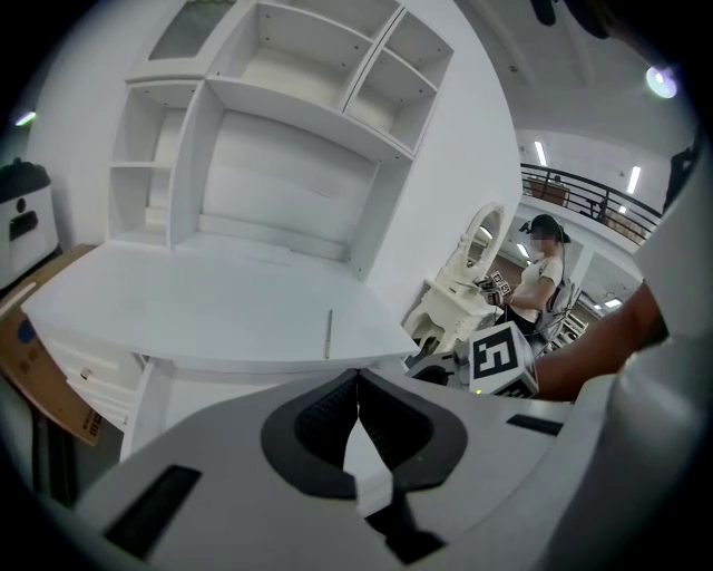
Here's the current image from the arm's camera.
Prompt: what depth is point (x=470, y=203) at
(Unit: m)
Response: 1.040

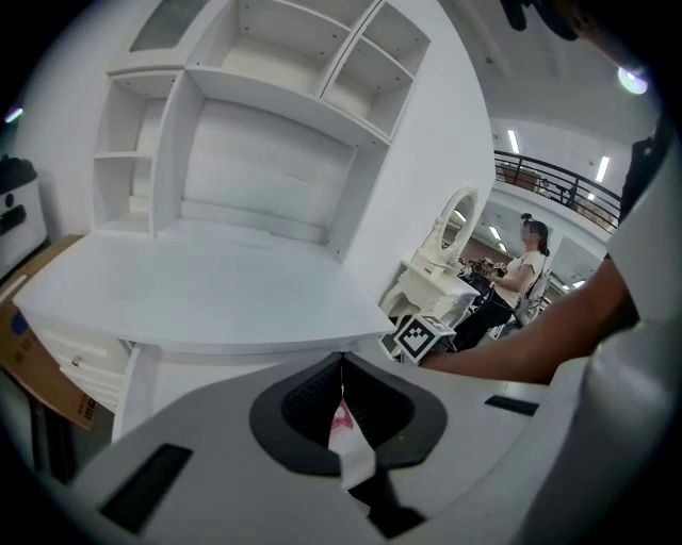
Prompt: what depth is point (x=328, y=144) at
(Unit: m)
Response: 0.603

